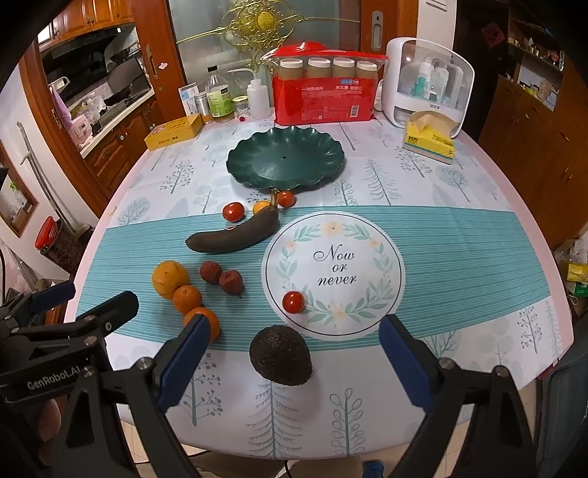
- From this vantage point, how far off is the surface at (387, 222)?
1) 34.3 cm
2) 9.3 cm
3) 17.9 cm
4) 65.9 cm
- 1
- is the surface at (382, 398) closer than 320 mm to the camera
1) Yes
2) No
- 1
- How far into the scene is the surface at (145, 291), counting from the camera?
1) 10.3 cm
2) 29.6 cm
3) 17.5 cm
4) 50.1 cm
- 2
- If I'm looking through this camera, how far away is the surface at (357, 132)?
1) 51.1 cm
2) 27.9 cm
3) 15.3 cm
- 1
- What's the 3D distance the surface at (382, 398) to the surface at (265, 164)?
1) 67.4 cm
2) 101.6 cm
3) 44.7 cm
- 3
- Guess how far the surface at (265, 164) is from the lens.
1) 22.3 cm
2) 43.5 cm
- 2
